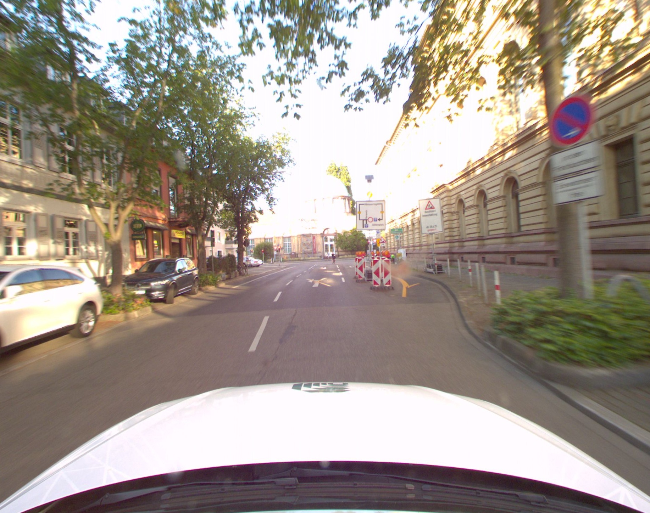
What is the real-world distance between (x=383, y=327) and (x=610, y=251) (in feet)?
25.5

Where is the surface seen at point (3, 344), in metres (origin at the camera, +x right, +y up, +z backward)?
(-5.34, -1.45, -5.56)

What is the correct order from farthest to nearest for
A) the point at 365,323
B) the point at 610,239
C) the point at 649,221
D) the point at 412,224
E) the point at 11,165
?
the point at 412,224, the point at 11,165, the point at 610,239, the point at 649,221, the point at 365,323

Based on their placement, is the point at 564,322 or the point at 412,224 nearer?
the point at 564,322

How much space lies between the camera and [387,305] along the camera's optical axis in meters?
9.62

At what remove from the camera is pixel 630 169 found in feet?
32.3

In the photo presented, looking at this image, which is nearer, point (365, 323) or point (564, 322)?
point (564, 322)

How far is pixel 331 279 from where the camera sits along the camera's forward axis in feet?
63.1

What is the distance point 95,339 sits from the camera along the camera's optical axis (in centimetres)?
748

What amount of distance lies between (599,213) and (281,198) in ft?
85.0

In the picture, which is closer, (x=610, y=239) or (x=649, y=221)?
(x=649, y=221)

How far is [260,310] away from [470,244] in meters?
15.4

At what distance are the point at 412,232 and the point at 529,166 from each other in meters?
25.9

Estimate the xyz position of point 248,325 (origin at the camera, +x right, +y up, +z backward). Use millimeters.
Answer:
(-1718, -1509, -7579)

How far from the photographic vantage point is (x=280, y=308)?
9.80 m

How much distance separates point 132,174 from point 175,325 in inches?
208

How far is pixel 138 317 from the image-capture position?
10239mm

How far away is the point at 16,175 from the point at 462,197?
21.8m

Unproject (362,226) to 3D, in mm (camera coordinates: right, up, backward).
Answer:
(2018, 1603, -18711)

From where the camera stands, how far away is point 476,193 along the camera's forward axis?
19.7 metres

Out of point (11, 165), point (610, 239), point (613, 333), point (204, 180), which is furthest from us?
point (204, 180)

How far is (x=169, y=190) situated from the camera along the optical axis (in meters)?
23.6

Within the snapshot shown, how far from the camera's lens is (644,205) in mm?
8999
